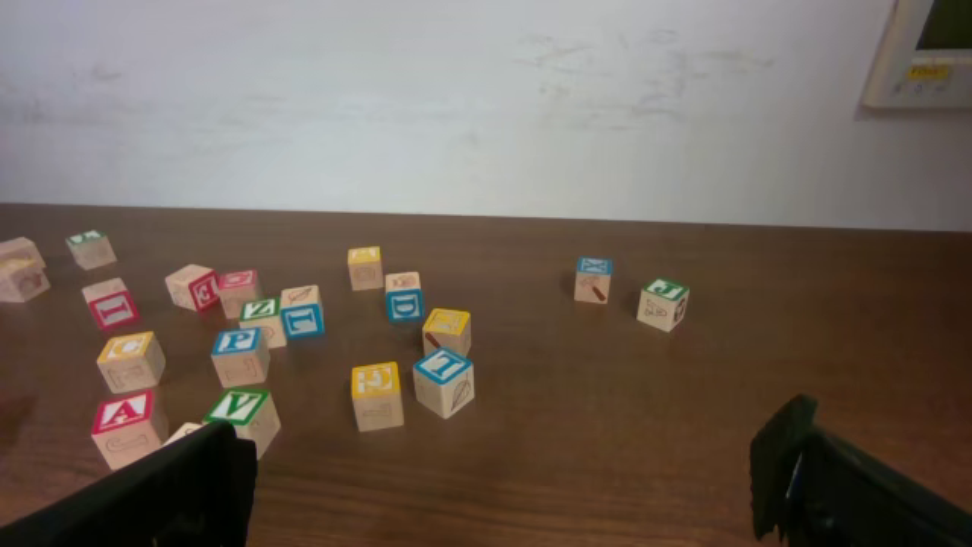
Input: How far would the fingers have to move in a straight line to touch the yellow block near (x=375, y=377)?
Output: Approximately 250 mm.
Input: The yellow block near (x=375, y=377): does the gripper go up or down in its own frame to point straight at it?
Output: Down.
